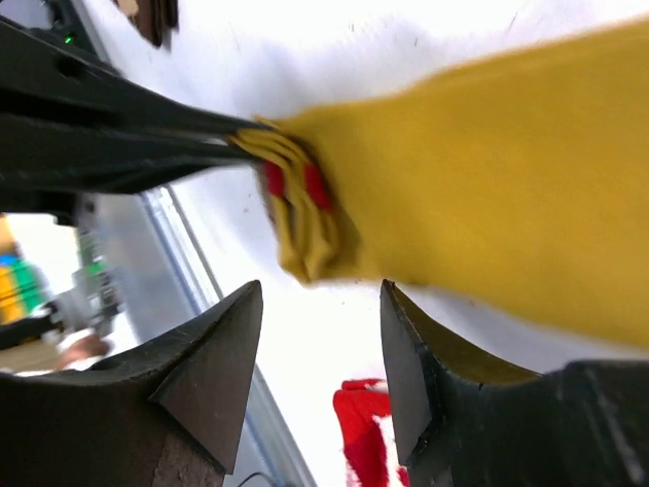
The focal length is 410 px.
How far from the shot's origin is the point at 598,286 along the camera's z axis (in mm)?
108

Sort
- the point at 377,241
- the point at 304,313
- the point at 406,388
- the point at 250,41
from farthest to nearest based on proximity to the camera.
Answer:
the point at 304,313 > the point at 250,41 > the point at 377,241 > the point at 406,388

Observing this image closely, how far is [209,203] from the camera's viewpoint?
0.32 meters

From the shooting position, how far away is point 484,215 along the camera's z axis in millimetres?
126

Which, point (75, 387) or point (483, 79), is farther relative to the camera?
point (483, 79)

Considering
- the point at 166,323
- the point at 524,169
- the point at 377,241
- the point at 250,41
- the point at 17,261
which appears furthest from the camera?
the point at 17,261

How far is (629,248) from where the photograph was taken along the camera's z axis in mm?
99

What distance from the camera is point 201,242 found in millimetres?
363

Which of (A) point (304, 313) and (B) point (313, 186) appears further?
(A) point (304, 313)

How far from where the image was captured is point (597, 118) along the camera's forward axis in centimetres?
9.5

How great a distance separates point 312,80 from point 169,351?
0.14 metres

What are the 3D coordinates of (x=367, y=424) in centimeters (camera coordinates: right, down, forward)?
(2.3, 9.4, 21.0)

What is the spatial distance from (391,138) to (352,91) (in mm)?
36

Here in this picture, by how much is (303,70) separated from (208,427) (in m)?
0.15

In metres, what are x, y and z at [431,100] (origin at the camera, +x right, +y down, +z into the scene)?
(0.034, -0.046, 0.128)

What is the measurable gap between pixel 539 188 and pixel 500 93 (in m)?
0.03

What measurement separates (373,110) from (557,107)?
0.207 ft

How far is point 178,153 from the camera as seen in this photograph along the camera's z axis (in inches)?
6.28

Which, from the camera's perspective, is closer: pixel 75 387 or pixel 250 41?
pixel 75 387

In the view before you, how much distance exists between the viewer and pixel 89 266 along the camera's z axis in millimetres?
948

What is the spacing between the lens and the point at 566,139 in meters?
0.10

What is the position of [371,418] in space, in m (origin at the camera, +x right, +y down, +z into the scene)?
(0.024, 0.090, 0.208)

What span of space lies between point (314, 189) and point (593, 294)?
4.22 inches
